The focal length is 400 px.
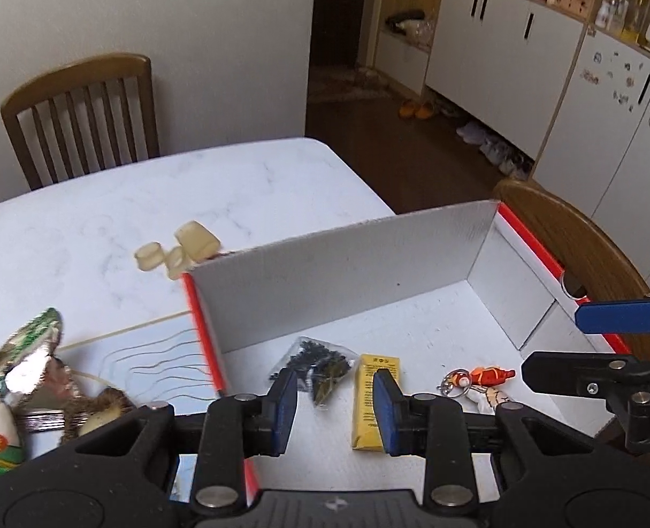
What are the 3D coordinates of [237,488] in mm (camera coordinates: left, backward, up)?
(16, -62, -40)

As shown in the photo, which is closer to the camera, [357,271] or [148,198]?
[357,271]

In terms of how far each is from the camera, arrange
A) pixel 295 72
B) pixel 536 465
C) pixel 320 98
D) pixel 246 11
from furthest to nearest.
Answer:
pixel 320 98, pixel 295 72, pixel 246 11, pixel 536 465

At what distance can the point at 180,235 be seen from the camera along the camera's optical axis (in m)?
0.41

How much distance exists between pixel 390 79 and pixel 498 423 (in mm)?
2991

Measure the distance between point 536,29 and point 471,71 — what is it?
1.750 feet

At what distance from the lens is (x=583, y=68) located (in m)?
1.36

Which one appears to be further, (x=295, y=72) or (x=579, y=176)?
(x=579, y=176)

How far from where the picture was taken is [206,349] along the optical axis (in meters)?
0.22

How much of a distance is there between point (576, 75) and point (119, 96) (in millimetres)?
1815

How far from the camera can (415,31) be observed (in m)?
2.31

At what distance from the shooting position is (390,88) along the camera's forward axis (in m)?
2.69

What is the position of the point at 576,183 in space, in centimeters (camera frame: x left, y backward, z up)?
(-119.2, -160.6, 39.8)

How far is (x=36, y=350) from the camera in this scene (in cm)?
25.7

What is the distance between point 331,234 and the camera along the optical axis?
29.0cm

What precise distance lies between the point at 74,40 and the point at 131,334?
981 millimetres

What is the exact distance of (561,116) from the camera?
1568 millimetres

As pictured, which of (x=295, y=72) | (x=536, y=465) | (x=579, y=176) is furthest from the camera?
(x=579, y=176)

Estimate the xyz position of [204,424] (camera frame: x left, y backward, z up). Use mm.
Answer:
(29, -88, -38)

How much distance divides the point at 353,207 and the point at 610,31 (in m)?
1.69

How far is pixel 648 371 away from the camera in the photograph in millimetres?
100

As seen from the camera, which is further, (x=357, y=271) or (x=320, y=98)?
(x=320, y=98)

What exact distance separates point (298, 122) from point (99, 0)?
0.81 m
